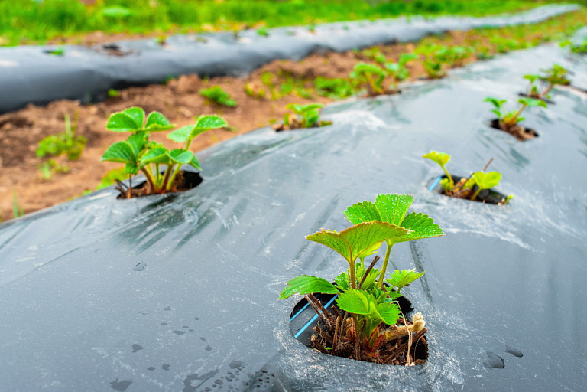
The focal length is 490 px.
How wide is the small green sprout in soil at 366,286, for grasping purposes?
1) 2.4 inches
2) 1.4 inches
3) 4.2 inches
3

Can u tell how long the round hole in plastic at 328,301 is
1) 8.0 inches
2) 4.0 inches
2

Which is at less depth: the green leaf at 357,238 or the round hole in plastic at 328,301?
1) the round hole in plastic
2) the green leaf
2

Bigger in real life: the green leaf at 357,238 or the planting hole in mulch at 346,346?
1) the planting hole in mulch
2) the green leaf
1

